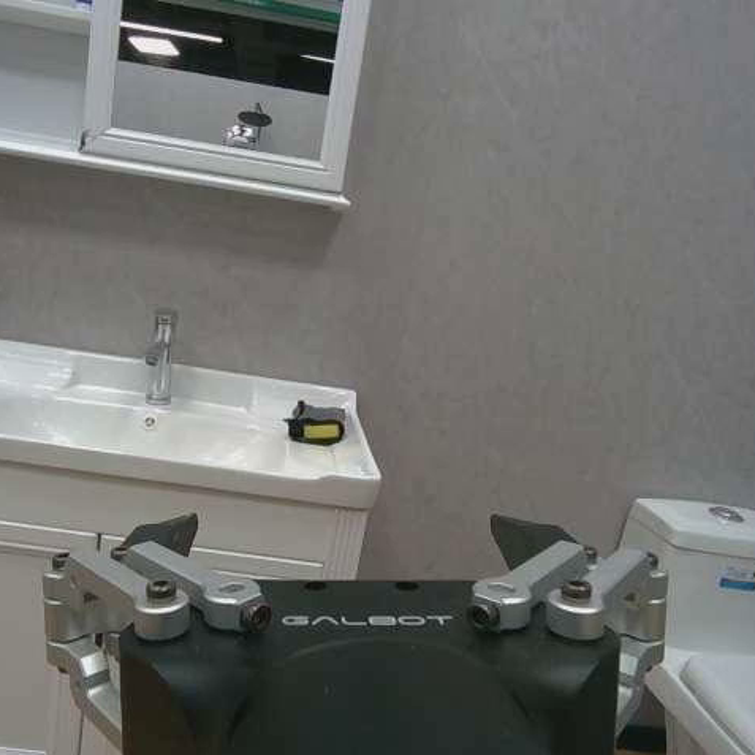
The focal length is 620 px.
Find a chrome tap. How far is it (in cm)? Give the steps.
Location: (166, 317)
Opposite edges: (156, 404), (163, 310)
Apparent span = √((163 − 156)² + (404 − 310)²) = 94 px
Real span ≈ 19.5 cm
Depth = focal length × real span / apparent span = 620 × 19.5 / 94 = 128.6 cm
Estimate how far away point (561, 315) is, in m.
1.325
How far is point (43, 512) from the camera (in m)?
0.890
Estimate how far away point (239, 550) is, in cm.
91.0
